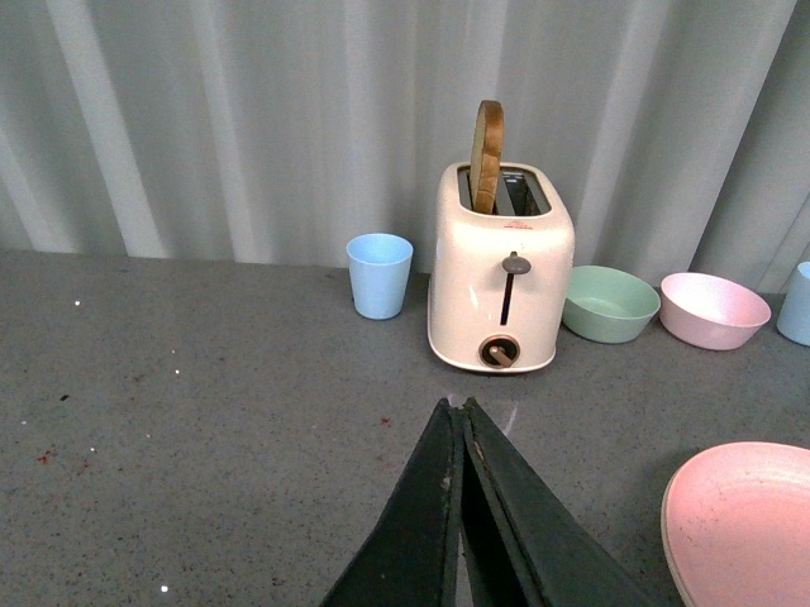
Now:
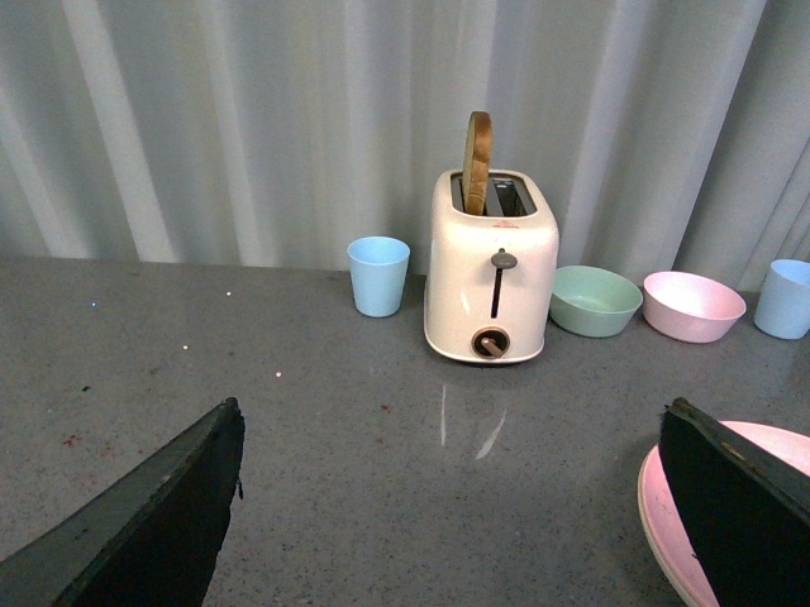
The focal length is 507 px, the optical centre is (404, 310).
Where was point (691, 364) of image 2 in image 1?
[712, 374]
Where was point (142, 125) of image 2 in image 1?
[127, 113]
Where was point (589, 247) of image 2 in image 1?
[602, 245]
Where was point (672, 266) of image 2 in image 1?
[690, 265]
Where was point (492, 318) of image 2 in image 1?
[502, 325]
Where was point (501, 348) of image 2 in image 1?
[511, 357]
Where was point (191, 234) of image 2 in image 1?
[182, 228]
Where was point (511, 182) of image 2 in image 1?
[522, 177]
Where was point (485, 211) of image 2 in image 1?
[495, 209]
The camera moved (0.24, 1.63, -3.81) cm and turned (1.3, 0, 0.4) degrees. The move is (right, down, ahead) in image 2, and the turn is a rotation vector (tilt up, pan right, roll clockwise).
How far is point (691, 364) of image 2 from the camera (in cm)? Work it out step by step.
Match in image 1: (712, 374)
Lens distortion: small
Corrected for the turn = (712, 374) rotated by (-1.3, 0, -0.4) degrees = (713, 384)
Shift in x = 713 − 691 = 22 px
Pixels from centre = 713 − 404 = 309 px
Depth = (focal length × move right − pixels from centre × move ahead) ÷ shift = (507 × 0.24 − 309 × (-3.81)) ÷ 22 = (121.68 − (-1177.29)) ÷ 22 = 1298.97 ÷ 22 = 59.0 cm
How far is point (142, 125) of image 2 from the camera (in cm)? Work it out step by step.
Match in image 1: (127, 113)
Lens distortion: small
Corrected for the turn = (127, 113) rotated by (-1.3, 0, -0.4) degrees = (128, 128)
Shift in x = 128 − 142 = -14 px
Pixels from centre = 128 − 404 = -276 px
Depth = (focal length × move right − pixels from centre × move ahead) ÷ shift = (507 × 0.24 − (-276) × (-3.81)) ÷ (-14) = (121.68 − 1051.56) ÷ (-14) = -929.88 ÷ (-14) = 66.4 cm
